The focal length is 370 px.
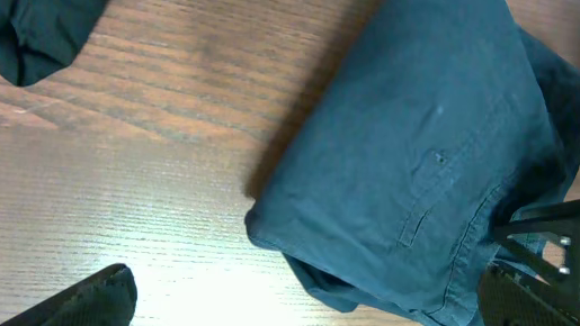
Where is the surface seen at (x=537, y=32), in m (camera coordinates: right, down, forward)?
(0.243, -0.129, 0.340)

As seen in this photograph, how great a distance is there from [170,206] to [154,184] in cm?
2.0

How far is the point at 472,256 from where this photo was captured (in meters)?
0.301

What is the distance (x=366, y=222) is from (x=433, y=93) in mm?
108

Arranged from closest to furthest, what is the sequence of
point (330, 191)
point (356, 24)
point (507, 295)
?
point (507, 295)
point (330, 191)
point (356, 24)

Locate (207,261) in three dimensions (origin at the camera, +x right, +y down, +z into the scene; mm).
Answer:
(-64, 77, 293)

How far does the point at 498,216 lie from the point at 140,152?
295mm

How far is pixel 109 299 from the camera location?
8.7 cm

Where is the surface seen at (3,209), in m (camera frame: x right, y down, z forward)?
(-0.197, 0.032, 0.261)

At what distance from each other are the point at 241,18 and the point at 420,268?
0.789 feet

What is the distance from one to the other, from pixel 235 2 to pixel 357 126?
135mm

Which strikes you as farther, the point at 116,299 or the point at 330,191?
the point at 330,191

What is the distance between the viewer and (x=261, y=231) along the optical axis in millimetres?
245

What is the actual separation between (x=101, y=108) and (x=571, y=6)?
44.2 centimetres

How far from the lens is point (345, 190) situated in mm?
257

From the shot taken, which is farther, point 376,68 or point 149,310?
point 149,310

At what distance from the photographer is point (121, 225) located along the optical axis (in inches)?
10.93

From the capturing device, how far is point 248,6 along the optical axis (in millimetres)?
283

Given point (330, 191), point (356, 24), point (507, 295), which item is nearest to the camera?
point (507, 295)

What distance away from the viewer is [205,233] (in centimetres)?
29.1

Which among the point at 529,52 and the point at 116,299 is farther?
the point at 529,52

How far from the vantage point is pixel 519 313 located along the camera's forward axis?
7.5 cm

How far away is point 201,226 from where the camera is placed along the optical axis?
290 millimetres
